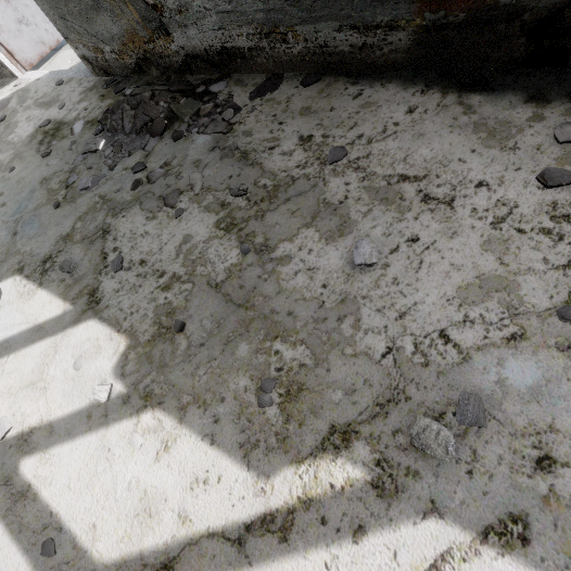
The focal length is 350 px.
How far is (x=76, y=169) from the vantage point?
3864mm

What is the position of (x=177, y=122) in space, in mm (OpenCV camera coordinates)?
(-1202, -1818, 3677)

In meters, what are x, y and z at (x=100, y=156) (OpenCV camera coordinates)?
(-2.16, -1.51, 3.83)

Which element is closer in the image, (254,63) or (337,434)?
(337,434)

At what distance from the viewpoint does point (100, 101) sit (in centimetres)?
449

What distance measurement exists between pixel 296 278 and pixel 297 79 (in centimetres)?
224

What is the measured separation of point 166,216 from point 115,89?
2.77m

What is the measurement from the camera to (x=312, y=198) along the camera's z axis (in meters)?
2.64

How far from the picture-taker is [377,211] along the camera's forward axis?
2.42 m

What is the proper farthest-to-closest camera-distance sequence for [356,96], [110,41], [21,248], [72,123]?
1. [72,123]
2. [110,41]
3. [21,248]
4. [356,96]

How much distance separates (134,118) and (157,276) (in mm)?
2180

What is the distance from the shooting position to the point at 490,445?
1.70 m

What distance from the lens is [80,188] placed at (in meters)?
3.61

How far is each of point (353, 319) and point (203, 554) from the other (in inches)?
57.3

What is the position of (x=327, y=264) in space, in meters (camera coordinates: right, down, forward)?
(0.27, -0.15, 2.35)

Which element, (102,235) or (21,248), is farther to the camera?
(21,248)

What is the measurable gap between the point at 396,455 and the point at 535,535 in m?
0.56

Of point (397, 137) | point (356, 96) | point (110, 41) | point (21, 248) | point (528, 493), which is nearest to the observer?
point (528, 493)

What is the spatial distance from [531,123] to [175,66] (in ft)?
12.4

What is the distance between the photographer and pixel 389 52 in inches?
114

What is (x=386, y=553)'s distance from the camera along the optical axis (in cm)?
163

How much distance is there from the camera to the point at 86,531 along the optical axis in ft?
6.66

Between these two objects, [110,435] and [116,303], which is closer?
[110,435]
